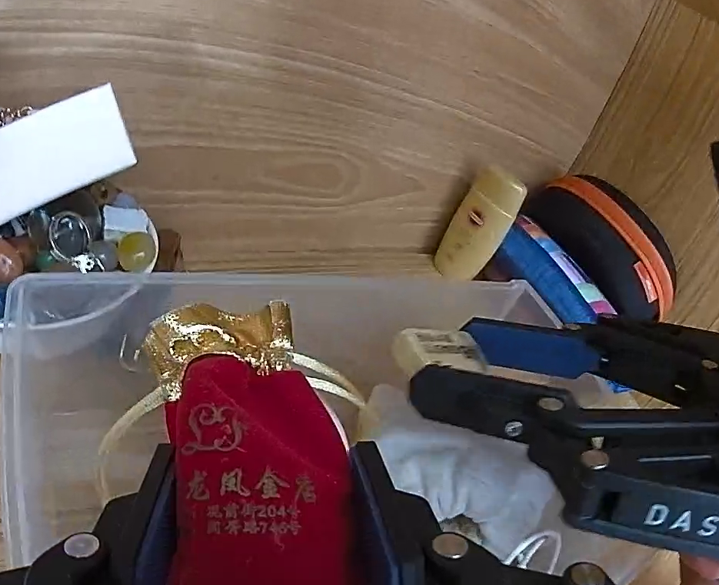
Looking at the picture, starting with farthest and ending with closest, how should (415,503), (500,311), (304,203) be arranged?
(304,203) > (500,311) > (415,503)

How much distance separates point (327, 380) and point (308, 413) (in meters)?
0.04

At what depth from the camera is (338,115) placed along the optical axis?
0.28m

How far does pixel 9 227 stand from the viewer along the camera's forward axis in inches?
5.52

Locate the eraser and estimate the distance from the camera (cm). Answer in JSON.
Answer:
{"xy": [437, 348], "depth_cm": 17.2}

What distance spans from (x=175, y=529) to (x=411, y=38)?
289mm

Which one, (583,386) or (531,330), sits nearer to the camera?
(531,330)

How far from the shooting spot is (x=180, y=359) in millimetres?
117

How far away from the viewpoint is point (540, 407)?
0.12m

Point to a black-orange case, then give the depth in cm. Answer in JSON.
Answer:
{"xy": [610, 240], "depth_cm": 35.9}

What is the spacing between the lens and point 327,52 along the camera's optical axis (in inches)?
9.71

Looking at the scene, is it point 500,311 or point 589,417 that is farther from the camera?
point 500,311

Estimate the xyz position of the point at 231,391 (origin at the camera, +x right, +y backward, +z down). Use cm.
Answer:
(-2.9, -10.4, 2.3)

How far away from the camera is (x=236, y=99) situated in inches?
9.34

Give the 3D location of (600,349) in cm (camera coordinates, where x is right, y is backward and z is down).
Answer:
(9.9, -17.4, 2.0)

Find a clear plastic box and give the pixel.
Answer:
[18, 394]

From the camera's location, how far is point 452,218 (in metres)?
0.41

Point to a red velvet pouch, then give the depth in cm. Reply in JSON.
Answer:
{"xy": [260, 494], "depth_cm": 8.7}

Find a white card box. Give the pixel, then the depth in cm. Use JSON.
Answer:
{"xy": [41, 159], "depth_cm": 13.3}

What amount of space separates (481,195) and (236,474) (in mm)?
322

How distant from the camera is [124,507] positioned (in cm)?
7.7

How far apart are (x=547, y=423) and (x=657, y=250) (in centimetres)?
31.1
